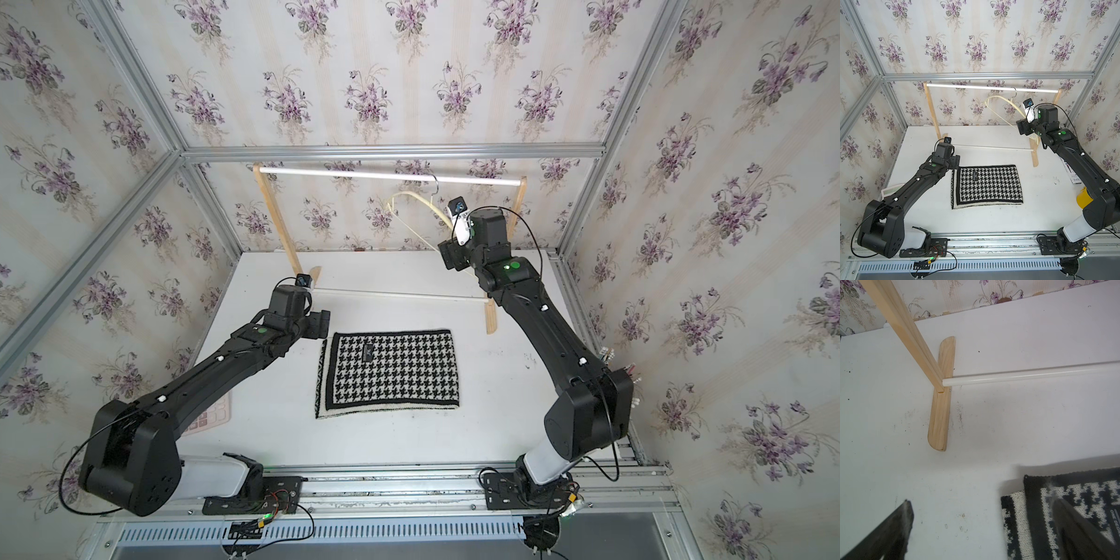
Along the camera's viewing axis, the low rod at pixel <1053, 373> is 27.3 cm out.
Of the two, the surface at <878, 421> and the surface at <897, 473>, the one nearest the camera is the surface at <897, 473>.
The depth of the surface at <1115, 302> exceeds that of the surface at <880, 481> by 4.7 cm.
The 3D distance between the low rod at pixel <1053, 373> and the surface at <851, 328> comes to 52.6 cm.
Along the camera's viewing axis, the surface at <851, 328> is 43.2 cm out.
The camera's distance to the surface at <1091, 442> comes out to 23.0 cm.
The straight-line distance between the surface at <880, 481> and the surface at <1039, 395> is 29.9 cm.
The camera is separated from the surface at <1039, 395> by 27.0 cm.
